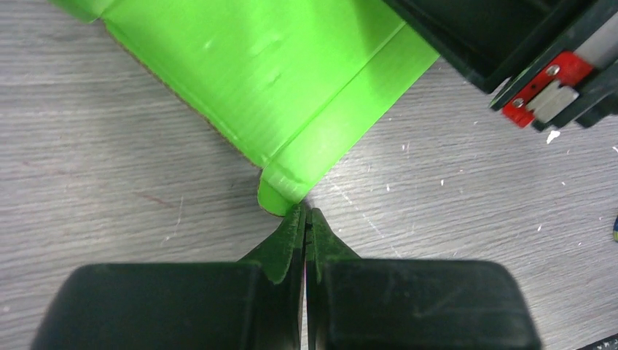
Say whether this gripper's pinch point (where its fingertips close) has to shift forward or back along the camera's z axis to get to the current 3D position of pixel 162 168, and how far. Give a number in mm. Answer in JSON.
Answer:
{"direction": "back", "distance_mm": 22}

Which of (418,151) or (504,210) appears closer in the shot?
(418,151)

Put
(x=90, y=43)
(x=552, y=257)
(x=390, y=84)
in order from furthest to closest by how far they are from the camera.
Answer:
1. (x=552, y=257)
2. (x=390, y=84)
3. (x=90, y=43)

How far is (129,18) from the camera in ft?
0.358

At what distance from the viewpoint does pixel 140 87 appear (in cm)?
11.7

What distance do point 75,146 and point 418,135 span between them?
0.150m

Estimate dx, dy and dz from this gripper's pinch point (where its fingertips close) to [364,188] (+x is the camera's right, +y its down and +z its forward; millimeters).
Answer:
(31, -12, 10)

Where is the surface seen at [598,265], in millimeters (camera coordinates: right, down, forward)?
(228, 69, 245)

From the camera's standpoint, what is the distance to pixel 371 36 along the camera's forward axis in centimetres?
13.8

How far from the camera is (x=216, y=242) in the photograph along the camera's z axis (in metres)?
0.142

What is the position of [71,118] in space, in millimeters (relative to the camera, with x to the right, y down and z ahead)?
(-86, -21, 113)

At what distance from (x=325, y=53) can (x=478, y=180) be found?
116mm

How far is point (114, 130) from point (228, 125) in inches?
1.68

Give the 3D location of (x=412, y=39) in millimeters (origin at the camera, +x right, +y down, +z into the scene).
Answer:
(46, -62, 140)

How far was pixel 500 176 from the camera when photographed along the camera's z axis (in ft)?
0.613

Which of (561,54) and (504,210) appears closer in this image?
(561,54)

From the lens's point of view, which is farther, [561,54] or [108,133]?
[108,133]

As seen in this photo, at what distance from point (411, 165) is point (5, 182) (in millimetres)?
171

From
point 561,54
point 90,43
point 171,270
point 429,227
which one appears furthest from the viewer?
point 429,227

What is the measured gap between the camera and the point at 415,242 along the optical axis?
0.179 metres

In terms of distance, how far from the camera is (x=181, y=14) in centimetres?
11.7

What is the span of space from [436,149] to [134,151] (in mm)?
143

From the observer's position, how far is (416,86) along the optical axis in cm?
15.4

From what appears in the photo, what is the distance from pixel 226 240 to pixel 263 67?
0.078m

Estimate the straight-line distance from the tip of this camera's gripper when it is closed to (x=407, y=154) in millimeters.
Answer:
62

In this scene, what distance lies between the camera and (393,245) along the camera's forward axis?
17.5cm

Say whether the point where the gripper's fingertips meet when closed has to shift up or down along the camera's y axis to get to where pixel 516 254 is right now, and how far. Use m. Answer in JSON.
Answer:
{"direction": "down", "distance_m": 0.035}
